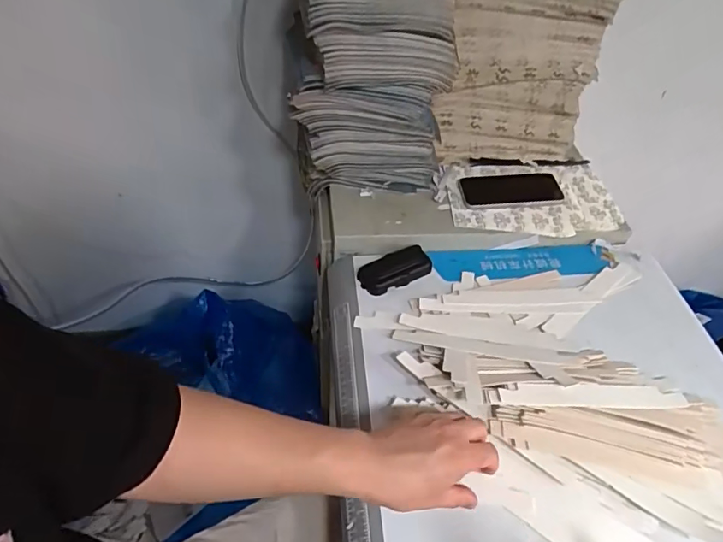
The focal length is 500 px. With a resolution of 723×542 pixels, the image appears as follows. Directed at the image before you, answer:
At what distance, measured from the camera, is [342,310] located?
0.69 meters

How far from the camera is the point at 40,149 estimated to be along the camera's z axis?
107.5 cm

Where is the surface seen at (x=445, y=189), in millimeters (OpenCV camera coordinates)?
(139, -134, 804)

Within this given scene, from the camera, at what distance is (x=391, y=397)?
23.05 inches

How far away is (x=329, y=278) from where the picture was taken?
765 millimetres

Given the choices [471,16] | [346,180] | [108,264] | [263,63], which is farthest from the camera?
[108,264]

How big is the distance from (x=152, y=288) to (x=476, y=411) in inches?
36.98

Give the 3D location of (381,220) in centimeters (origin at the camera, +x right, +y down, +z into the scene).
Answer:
(3.1, -7.6, 73.3)

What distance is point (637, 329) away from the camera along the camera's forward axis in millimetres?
649

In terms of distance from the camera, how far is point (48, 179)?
1100 mm

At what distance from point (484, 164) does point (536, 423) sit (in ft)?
1.57

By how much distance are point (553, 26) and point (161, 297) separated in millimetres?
1024

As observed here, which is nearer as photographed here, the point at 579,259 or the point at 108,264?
the point at 579,259

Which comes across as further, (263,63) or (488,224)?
(263,63)

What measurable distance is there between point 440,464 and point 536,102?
581 mm

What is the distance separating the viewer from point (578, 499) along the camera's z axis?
495 millimetres

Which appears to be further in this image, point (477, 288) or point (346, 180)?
point (346, 180)

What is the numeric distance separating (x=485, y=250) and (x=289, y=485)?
0.46 m

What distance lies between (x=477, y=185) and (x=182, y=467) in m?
0.61

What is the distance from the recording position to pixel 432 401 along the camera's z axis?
57.5 cm

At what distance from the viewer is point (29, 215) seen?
1.12m

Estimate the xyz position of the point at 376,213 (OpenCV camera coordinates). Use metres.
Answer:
(0.025, -0.087, 0.748)

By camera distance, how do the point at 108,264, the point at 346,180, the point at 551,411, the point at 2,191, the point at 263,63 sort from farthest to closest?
the point at 108,264
the point at 2,191
the point at 263,63
the point at 346,180
the point at 551,411
